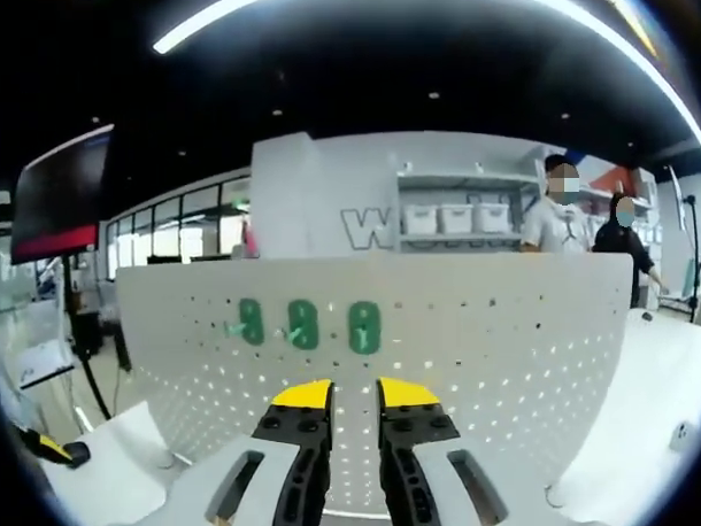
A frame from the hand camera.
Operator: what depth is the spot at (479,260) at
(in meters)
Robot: Around 0.17 m
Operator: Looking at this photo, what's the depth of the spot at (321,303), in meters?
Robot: Around 0.19 m
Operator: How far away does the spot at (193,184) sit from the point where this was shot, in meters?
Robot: Around 3.62 m
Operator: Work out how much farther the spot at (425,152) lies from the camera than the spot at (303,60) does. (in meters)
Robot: Around 0.92 m
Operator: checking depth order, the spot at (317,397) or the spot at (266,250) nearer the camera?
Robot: The spot at (317,397)
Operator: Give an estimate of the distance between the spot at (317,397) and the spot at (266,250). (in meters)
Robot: Around 2.77 m
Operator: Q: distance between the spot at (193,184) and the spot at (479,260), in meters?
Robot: Around 4.77 m
